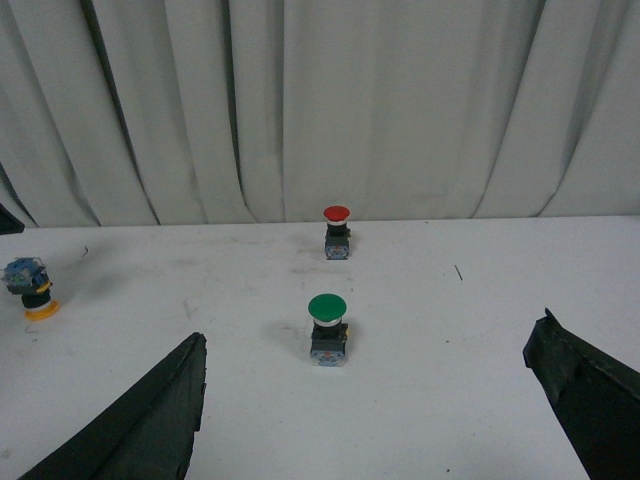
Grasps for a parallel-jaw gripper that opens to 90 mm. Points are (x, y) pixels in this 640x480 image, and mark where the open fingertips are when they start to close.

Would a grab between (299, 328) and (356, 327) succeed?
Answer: Yes

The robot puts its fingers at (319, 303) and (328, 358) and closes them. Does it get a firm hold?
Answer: Yes

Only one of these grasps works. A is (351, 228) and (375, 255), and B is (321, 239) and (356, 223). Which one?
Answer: B

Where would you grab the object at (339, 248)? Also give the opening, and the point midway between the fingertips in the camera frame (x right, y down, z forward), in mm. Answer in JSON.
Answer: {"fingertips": [[316, 230], [355, 230]], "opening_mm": 57, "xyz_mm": [23, -21, 590]}

